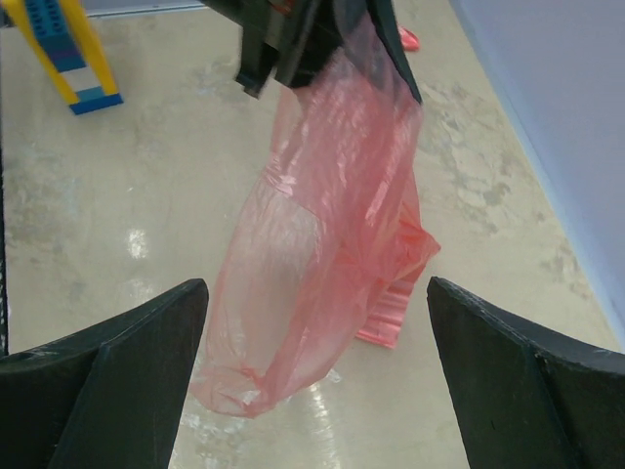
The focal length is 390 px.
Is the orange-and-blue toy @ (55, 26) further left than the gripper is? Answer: yes
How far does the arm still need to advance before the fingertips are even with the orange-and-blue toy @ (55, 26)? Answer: approx. 334 mm
